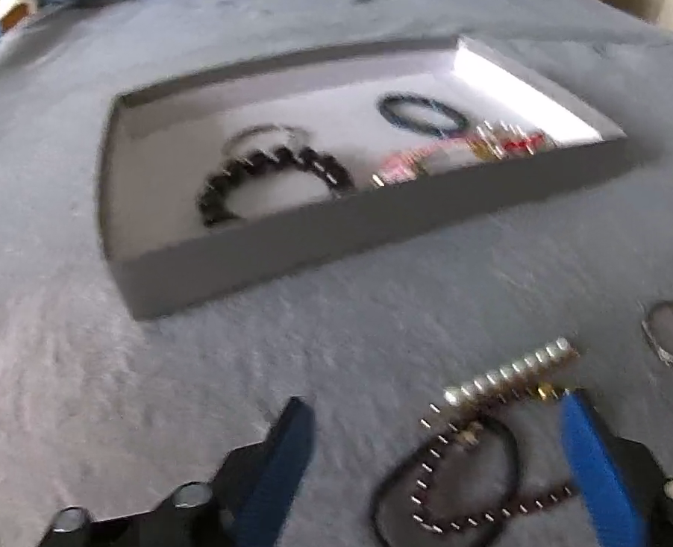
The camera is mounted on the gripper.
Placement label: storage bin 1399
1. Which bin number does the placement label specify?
Bin 1399
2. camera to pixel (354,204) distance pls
~187 mm
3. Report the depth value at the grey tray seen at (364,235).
~202 mm
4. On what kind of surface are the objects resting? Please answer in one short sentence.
The objects are resting on a grey, fabric-like surface.
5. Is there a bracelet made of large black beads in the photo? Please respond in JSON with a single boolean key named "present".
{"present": true}
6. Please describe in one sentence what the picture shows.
The picture shows a shallow open container holding several bracelets, with more jewellery lying in front of it near the blue-padded jaws of a gripper.
